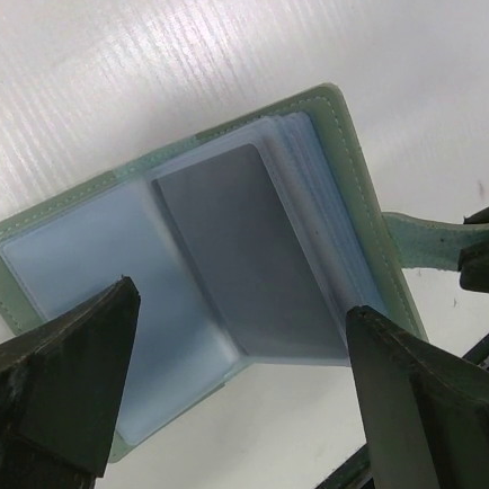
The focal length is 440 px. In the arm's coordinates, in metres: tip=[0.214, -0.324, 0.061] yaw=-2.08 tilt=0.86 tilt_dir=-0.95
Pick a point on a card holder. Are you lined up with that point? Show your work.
Card holder: at (214, 239)
Spot straight below the gripper: (200, 295)
Error right in the image: about 0.000 m
Error up in the image: about 0.024 m
Image right, in the arm's axes = (cos(yaw), sin(yaw)) = (cos(-2.08), sin(-2.08)) = (-0.487, -0.873)
Image up, in the arm's axes = (-sin(yaw), cos(yaw)) = (0.873, -0.487)
Move = error right * image right + error up * image up = 0.000 * (-0.487, -0.873) + 0.024 * (0.873, -0.487) = (0.021, -0.012) m
Goal = tip + move = (0.214, -0.324) + (0.021, -0.012) = (0.235, -0.336) m
Distance to move = sqrt(0.021^2 + (-0.012)^2) = 0.024 m
Lined up (within 0.02 m)? 0.024 >= 0.02, so no
